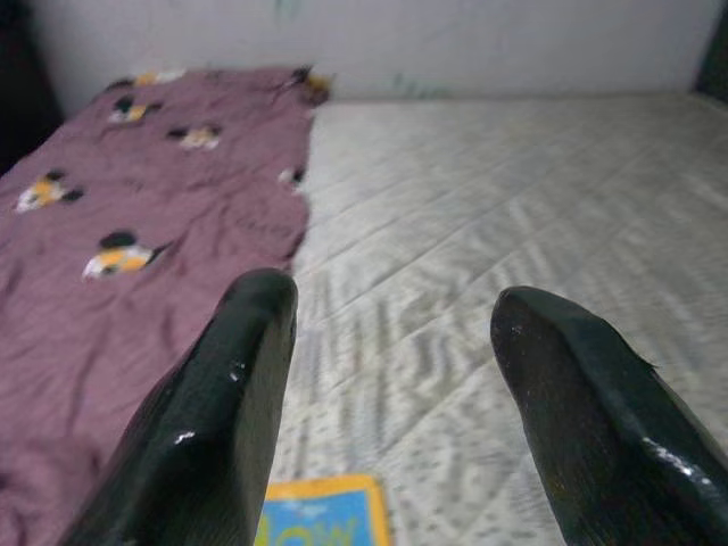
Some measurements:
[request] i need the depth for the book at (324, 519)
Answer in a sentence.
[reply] The estimated depth of the book at (324, 519) from the camera is 15.5in.
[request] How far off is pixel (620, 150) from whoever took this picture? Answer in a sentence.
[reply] Looking through the camera, pixel (620, 150) is about 40.7in away.
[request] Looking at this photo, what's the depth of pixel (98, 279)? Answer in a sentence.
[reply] Pixel (98, 279) lies at roughly 26.1in from the camera.
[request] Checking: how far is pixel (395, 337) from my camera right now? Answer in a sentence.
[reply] Pixel (395, 337) sits 22.8in from the camera.
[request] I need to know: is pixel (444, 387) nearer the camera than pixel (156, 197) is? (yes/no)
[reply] yes
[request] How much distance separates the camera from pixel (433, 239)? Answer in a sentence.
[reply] Along the camera's viewing axis, pixel (433, 239) is 29.7in out.
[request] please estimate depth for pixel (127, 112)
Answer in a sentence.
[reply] Pixel (127, 112) appears at a camera distance of 45.1in.
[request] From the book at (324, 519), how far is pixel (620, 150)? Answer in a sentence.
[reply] The straight-line distance between the book at (324, 519) and pixel (620, 150) is 39.5in.
